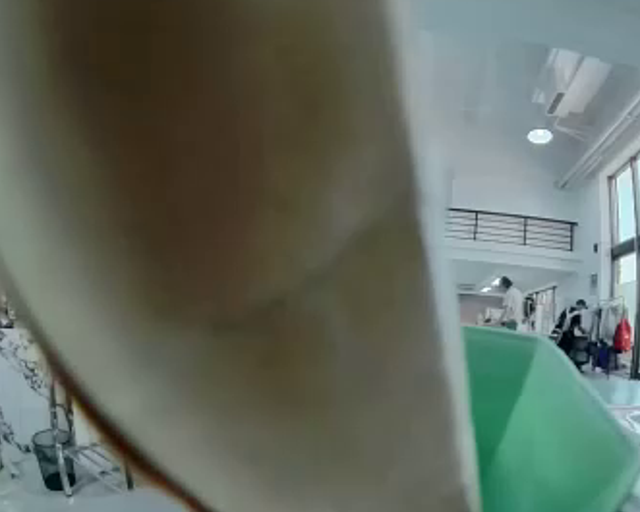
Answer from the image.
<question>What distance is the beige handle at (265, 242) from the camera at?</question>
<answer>0.07 m.</answer>
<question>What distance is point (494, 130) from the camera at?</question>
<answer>6.13 m.</answer>
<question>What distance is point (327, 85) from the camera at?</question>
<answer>0.07 m.</answer>
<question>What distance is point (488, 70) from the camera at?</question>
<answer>4.74 m.</answer>
